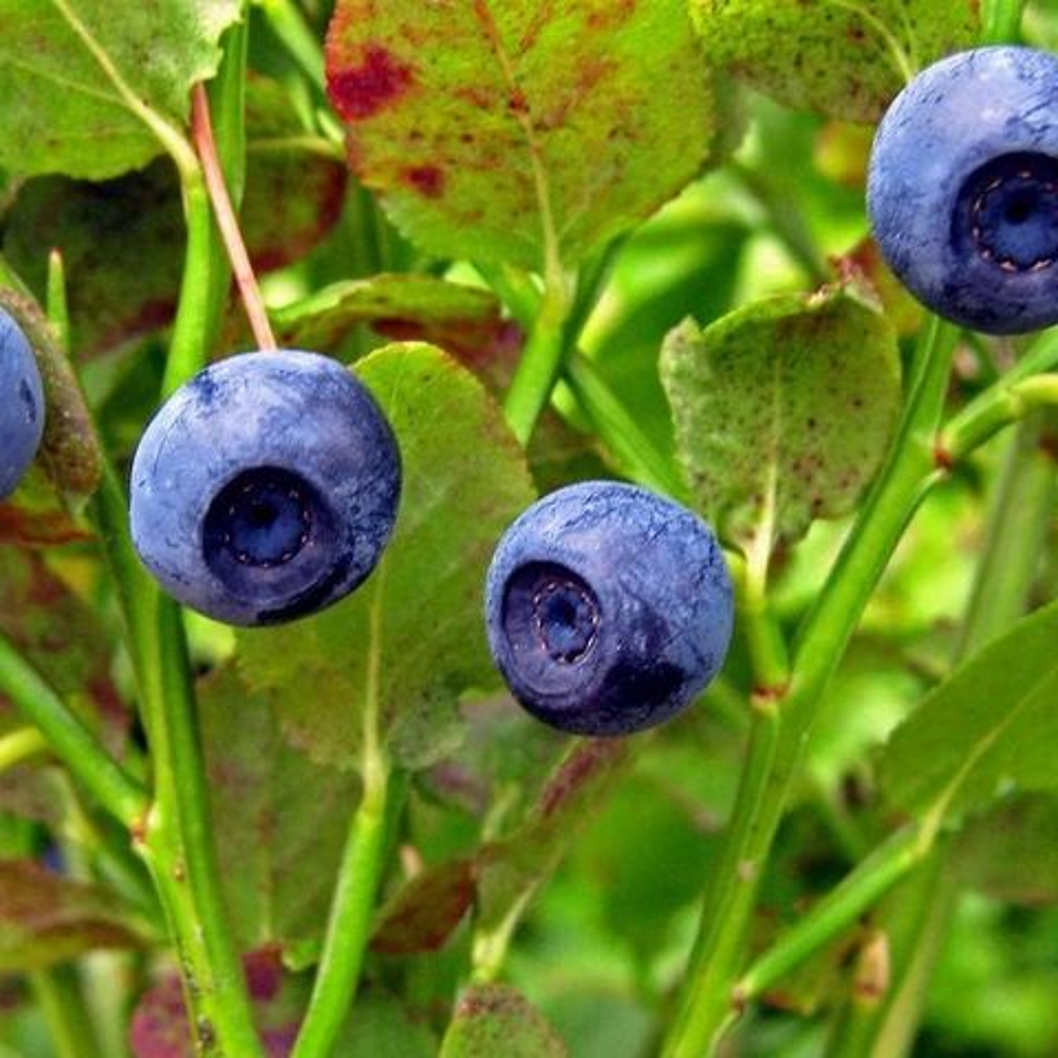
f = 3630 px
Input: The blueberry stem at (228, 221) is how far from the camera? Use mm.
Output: 107 mm
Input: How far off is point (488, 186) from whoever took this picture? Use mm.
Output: 111 mm
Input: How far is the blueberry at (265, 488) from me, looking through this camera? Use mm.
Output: 100 mm
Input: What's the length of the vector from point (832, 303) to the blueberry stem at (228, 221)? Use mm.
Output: 18 mm
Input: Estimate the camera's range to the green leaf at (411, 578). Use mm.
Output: 110 mm
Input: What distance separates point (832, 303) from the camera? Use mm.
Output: 107 mm
